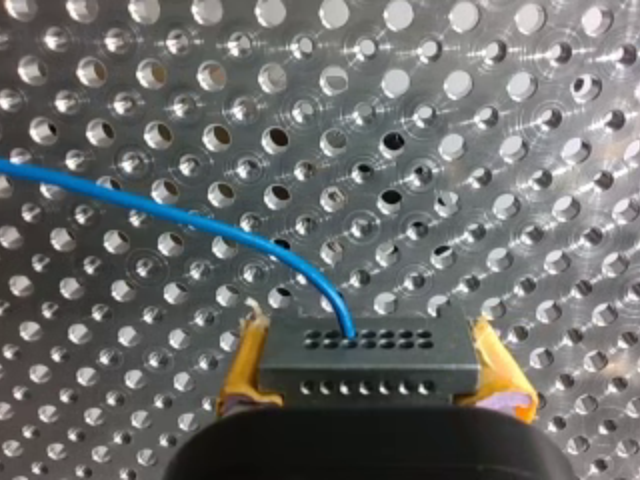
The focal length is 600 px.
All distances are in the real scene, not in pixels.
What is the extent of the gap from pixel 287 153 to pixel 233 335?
0.255 ft

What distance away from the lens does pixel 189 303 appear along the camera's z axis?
0.235 m

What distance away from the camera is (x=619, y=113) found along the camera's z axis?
7.51 inches

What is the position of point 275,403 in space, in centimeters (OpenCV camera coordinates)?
(-0.8, 3.1, 11.4)

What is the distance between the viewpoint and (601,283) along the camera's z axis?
0.696 feet

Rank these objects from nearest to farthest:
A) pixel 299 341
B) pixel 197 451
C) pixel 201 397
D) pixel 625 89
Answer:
pixel 197 451 → pixel 299 341 → pixel 625 89 → pixel 201 397

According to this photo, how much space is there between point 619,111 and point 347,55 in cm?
8.9

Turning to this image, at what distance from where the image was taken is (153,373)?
24.9cm

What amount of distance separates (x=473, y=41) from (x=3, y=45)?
0.153m

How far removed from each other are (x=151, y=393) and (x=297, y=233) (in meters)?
0.096

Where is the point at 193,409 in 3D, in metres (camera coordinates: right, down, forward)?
(-0.053, 0.070, 0.253)

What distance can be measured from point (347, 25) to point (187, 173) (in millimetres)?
75

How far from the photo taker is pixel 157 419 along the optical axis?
25.7 centimetres

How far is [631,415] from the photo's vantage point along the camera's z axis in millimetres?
230

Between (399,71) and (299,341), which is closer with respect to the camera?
(299,341)

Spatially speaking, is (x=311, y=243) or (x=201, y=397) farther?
(x=201, y=397)

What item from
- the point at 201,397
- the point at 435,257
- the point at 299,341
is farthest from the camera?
the point at 201,397

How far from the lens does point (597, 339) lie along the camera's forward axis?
0.220 m

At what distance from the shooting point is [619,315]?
0.216 metres

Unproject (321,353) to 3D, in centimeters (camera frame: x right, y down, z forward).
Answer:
(0.0, 2.1, 11.4)

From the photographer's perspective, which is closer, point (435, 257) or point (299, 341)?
point (299, 341)

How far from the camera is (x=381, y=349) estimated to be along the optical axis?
0.375 ft

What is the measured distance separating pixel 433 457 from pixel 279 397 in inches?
1.77
